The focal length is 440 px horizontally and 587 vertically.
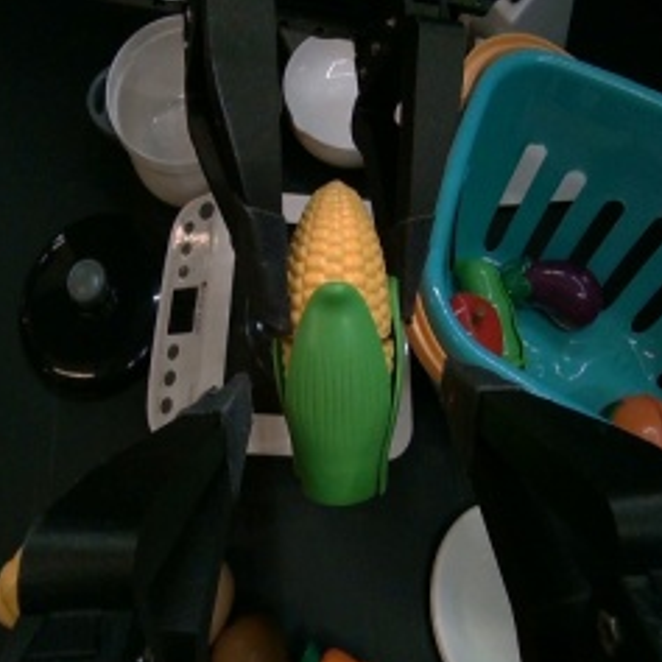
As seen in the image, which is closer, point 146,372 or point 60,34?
point 146,372

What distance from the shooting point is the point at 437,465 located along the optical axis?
13.49 inches

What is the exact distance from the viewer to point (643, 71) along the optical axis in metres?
0.501

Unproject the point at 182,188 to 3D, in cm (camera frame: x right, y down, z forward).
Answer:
(-12.3, -8.8, 36.1)

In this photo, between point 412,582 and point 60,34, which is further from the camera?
point 60,34

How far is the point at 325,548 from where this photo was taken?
315 millimetres

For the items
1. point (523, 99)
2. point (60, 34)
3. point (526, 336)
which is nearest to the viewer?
point (523, 99)

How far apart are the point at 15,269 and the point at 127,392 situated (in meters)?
0.140

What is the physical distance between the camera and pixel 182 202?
0.376 meters

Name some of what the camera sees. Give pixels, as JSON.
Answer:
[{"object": "corn", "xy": [339, 336]}]

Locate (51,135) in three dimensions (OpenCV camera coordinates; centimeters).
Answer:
(-27.5, -14.4, 42.5)

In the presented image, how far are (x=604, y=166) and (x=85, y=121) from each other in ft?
1.514

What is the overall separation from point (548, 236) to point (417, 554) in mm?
229

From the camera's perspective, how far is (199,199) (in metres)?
0.363

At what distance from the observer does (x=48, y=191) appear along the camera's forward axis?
1.317 ft

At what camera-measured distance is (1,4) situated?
486 millimetres

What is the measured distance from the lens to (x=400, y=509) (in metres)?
0.329

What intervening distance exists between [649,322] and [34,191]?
54.7 centimetres
